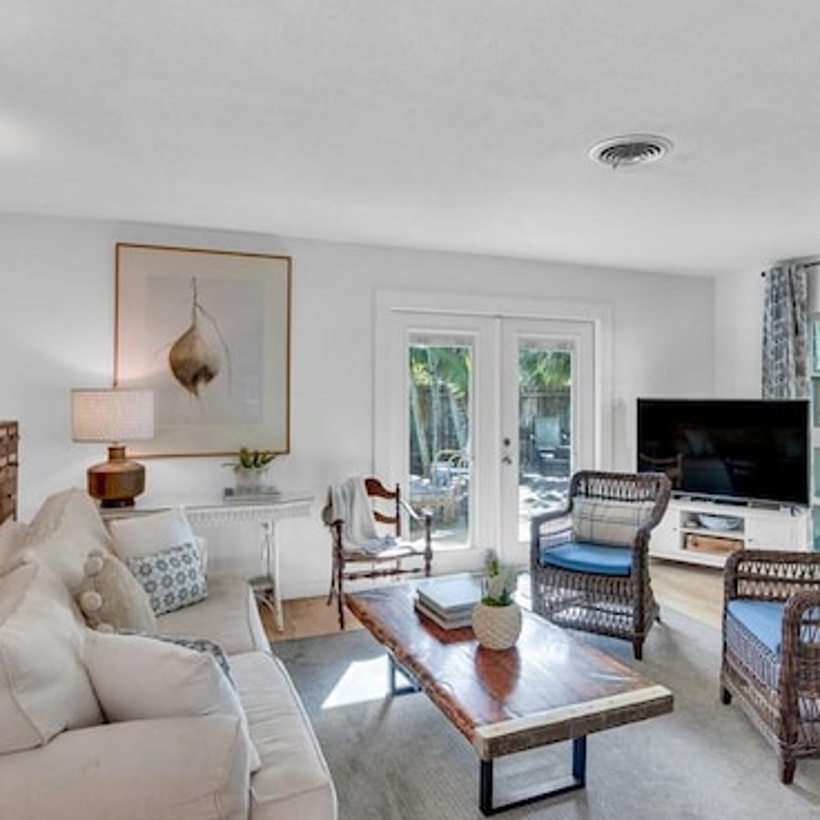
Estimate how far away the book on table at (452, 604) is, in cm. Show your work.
Edge pixels: (414, 597), (481, 597)
True span ≈ 26.9 cm
Span in pixels = 481 - 414 = 67 px
Focal length ≈ 680 px
Distance = focal length · true span / span in pixels = 680 · 26.9 / 67 = 273.0 cm
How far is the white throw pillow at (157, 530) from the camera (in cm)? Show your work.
Edge pixels: (111, 541), (191, 525)
True span ≈ 34.0 cm
Span in pixels = √((191 - 111)² + (541 - 525)²) = 82 px
Distance = focal length · true span / span in pixels = 680 · 34.0 / 82 = 282.0 cm
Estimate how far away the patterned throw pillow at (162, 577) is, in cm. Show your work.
Edge pixels: (127, 567), (204, 545)
True span ≈ 32.0 cm
Span in pixels = √((204 - 127)² + (567 - 545)²) = 80 px
Distance = focal length · true span / span in pixels = 680 · 32.0 / 80 = 272.0 cm
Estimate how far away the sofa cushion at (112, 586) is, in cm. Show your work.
Edge pixels: (103, 550), (103, 629)
True span ≈ 24.1 cm
Span in pixels = 629 - 550 = 79 px
Distance = focal length · true span / span in pixels = 680 · 24.1 / 79 = 207.4 cm
